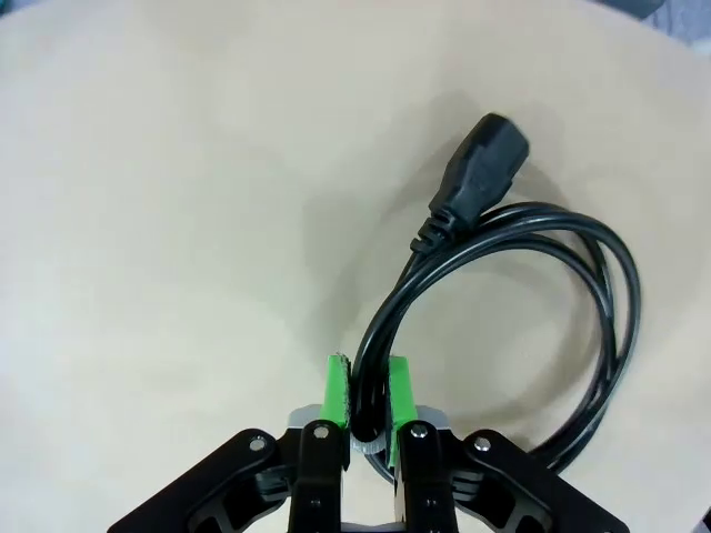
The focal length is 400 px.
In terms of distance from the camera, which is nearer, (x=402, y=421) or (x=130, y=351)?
(x=402, y=421)

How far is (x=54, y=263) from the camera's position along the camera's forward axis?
0.185m

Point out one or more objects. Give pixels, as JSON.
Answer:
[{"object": "power cord", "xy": [606, 289]}]

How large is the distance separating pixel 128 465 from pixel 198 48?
266 mm

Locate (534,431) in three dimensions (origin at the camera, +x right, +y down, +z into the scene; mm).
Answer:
(101, 89, 200)

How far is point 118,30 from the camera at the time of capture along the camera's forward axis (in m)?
0.144

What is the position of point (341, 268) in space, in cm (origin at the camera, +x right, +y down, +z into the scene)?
(-0.6, -0.3, 17.6)

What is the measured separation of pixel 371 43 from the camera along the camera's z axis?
14.5cm

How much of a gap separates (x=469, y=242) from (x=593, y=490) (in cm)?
22.2

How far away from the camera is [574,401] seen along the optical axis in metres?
0.193

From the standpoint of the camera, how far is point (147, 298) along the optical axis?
0.614 ft

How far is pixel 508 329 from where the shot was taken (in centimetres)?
18.1

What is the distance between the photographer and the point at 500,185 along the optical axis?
0.429 ft

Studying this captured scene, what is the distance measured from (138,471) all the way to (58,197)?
19.1 centimetres

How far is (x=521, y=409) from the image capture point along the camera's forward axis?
0.196m

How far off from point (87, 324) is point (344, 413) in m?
0.174

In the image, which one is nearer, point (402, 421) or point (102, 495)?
point (402, 421)

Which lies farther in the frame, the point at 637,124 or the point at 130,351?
the point at 130,351
